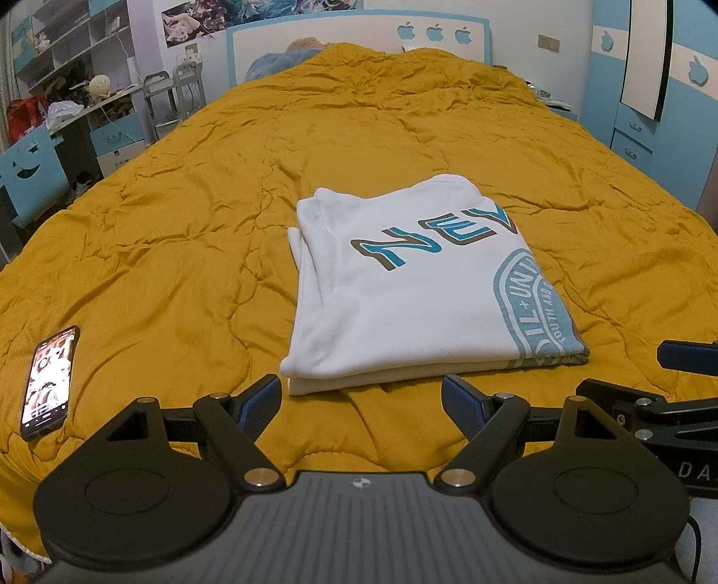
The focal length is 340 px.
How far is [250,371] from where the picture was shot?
0.809 ft

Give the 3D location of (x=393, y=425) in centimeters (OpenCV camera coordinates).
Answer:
(2.1, 8.1, 20.4)

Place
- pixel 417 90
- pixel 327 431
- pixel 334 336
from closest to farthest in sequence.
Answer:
pixel 327 431, pixel 334 336, pixel 417 90

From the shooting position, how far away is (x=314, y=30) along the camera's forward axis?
58.17 inches

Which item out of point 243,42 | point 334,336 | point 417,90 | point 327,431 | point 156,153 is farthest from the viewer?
point 243,42

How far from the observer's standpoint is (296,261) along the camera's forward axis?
0.35m

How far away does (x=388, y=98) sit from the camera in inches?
42.90

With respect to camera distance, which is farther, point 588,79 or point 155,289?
point 588,79

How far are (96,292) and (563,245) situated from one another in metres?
0.61

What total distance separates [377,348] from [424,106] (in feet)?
3.28

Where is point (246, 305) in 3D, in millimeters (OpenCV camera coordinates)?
(-109, 6, 310)

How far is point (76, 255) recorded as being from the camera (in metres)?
0.42

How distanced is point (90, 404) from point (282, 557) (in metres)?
0.27

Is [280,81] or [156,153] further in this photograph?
[280,81]

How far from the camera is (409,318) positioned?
25.2 cm

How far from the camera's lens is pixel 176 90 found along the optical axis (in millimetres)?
1403

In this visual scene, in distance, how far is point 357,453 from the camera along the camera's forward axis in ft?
0.64

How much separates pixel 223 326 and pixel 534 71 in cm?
239.8

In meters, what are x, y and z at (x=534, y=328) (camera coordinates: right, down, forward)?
(0.140, 0.023, 0.242)

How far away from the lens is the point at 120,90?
1.32 m

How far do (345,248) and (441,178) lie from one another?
219 millimetres

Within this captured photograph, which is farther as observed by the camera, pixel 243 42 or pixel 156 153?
pixel 243 42

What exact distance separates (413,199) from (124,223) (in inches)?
19.32
